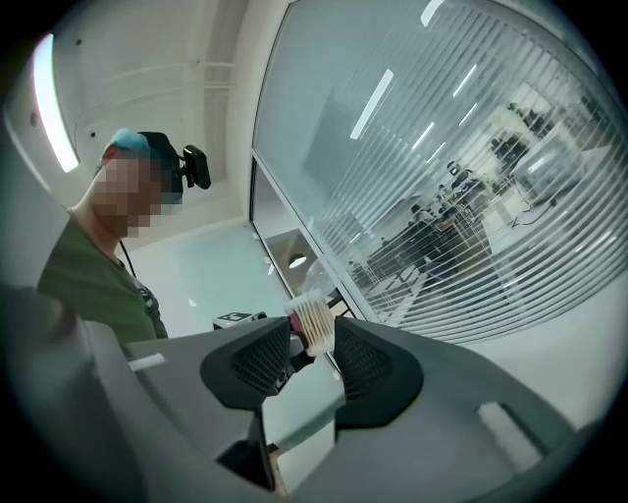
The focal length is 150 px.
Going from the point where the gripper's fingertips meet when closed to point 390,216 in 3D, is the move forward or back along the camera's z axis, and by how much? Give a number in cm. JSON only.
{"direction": "forward", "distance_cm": 32.1}

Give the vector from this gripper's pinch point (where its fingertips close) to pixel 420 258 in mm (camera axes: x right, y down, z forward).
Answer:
(314, -17, 283)

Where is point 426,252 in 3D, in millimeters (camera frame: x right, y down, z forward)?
(313, 18, 371)

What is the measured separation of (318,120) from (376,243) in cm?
51.9

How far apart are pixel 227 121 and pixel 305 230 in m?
1.704

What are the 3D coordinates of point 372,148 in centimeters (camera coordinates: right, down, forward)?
(16.4, -29.1, 38.0)

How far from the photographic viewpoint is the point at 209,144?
4.430ft

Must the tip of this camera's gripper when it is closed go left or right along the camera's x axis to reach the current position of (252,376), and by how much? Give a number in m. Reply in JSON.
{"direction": "left", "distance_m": 0.028}

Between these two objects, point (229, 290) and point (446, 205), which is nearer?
point (446, 205)

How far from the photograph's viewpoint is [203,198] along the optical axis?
5.009 ft

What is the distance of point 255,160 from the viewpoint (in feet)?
3.488

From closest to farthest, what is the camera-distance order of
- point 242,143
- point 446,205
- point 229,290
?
point 446,205 < point 242,143 < point 229,290

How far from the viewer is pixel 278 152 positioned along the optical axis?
2.472 feet

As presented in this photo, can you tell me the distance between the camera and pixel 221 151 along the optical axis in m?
1.516

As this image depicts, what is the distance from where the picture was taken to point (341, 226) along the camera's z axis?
598 millimetres

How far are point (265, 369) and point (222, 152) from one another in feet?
7.500

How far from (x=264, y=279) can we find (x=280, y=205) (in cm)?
86.8

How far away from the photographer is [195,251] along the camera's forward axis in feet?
4.050

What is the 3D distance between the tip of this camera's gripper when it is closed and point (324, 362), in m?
1.502

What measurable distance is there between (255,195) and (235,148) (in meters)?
0.515

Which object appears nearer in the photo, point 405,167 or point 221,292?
point 405,167

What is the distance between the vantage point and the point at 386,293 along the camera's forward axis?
0.531 m

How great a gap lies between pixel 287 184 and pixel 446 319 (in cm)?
91.7

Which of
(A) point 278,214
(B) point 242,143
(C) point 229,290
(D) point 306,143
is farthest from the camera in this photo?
(A) point 278,214

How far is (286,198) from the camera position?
82.1 centimetres

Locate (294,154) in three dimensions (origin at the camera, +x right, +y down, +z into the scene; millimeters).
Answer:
(-110, -452, 656)

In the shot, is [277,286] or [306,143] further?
[277,286]
